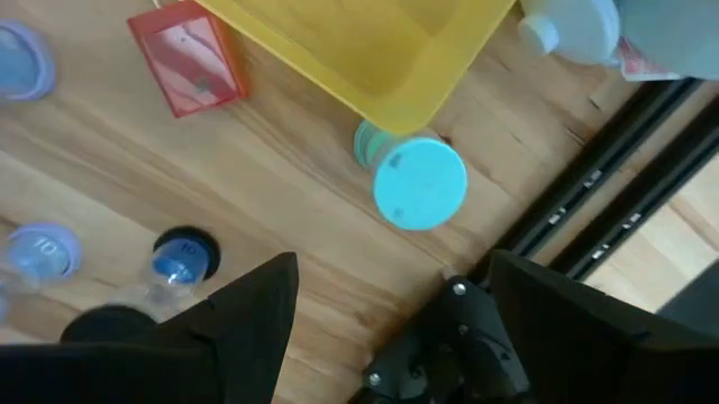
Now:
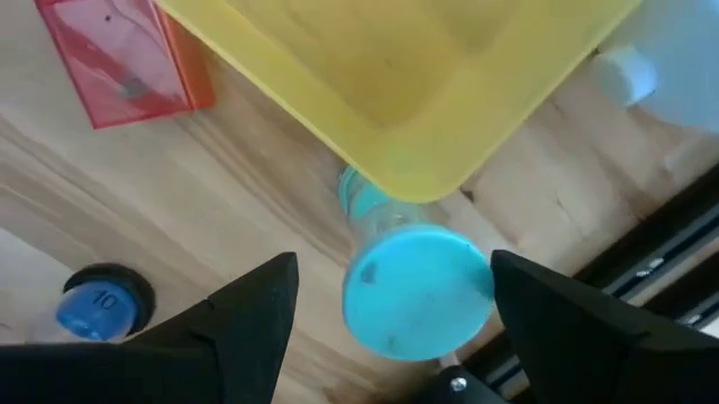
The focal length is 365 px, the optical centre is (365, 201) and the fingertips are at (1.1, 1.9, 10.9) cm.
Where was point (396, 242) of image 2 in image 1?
[405, 147]
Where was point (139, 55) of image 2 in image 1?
[204, 62]
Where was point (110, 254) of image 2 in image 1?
[184, 218]
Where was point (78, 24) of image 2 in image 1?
[165, 44]
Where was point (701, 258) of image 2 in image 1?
[634, 169]
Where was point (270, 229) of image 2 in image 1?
[302, 186]
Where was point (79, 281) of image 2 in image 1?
[165, 239]
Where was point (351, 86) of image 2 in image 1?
[350, 68]
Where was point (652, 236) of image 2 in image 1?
[592, 155]
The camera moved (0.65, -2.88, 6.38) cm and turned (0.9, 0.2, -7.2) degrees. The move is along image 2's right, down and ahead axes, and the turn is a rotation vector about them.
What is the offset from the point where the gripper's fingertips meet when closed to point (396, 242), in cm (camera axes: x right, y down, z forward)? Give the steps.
In image 1: (405, 147)
Lens distortion: small
Without the rotation = (405, 147) rotated by (-0.9, -0.2, 7.2) degrees = (410, 158)
Parallax in y = 158 - 242 = -84 px
Pixels from centre = 158 - 201 = -43 px
Depth = (focal length * move down - pixels from centre * move ahead) / parallax = (365 * (-2.88) - (-43) * 6.38) / (-84) = (-1051.2 - (-274.34)) / (-84) = -776.86 / (-84) = 9.2 cm
Right of the camera = (x - centre x) * depth / focal length = (396 - 365) * 9.2 / 365 = 0.8 cm
Down from the camera = (y - centre y) * depth / focal length = (242 - 201) * 9.2 / 365 = 1.0 cm
Offset = (right, down, depth) - fingertips = (0.8, 1.0, 9.2) - (1.1, 1.9, 10.9) = (-0.3, -0.9, -1.7) cm
Between the fingers? maybe
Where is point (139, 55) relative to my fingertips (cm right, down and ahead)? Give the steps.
In image 1: (204, 62)
Lens distortion: small
Without the rotation = (204, 62) rotated by (-0.9, -0.2, 7.2) degrees = (222, 49)
Parallax in x = 222 - 139 = 83 px
Pixels from centre = 222 - 365 = -143 px
Depth = (focal length * move right - pixels from centre * move ahead) / parallax = (365 * 0.65 - (-143) * 6.38) / 83 = (237.25 - (-912.34)) / 83 = 1149.59 / 83 = 13.9 cm
Right of the camera ≈ -8.7 cm
Down from the camera ≈ -5.7 cm
Offset = (right, down, depth) - fingertips = (-8.7, -5.7, 13.9) - (1.1, 1.9, 10.9) = (-9.8, -7.6, 3.0) cm
Between the fingers? no
